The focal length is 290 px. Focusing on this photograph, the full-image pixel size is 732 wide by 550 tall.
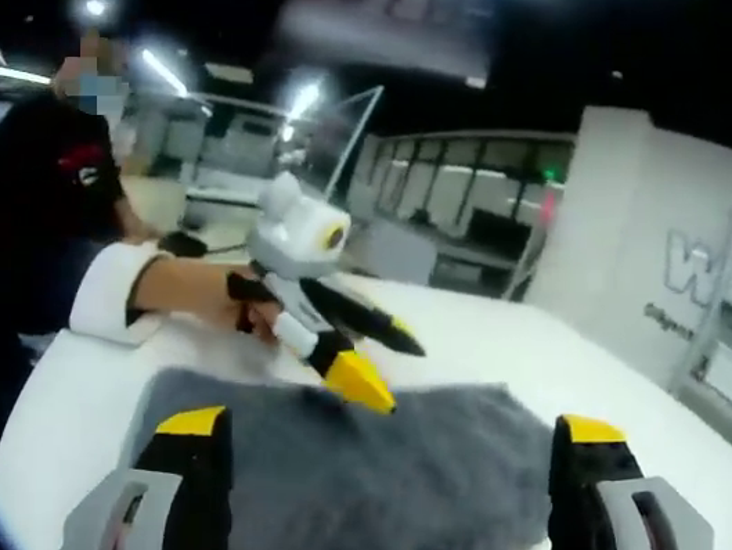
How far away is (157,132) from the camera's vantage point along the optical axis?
2936mm

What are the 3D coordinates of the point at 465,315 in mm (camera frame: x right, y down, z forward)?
(215, 87, 606)

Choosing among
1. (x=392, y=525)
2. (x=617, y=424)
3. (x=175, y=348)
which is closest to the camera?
(x=392, y=525)

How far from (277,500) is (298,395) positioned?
3.69 inches

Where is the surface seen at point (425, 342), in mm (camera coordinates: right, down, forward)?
(89, 102, 427)

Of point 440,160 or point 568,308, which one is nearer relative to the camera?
point 568,308

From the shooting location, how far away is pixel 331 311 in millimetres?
263

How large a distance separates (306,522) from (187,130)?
4.448m

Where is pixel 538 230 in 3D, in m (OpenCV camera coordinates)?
(1.541, -0.408, 2.289)

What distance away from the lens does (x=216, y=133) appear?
11.075ft

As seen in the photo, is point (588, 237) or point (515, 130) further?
point (515, 130)

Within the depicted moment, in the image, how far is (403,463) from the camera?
0.569 ft

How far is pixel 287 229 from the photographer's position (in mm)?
229

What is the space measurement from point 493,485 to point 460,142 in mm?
5031

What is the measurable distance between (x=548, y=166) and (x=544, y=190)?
32.1 cm

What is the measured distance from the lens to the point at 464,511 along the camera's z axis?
5.31 inches

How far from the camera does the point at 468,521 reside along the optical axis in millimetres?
127

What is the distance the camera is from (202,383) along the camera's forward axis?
7.60 inches

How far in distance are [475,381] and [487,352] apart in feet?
0.393

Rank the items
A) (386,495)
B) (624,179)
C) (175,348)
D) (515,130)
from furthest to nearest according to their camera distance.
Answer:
(515,130) → (624,179) → (175,348) → (386,495)

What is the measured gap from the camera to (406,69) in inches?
17.86

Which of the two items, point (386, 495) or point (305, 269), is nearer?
point (386, 495)

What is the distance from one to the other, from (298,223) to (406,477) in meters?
0.204
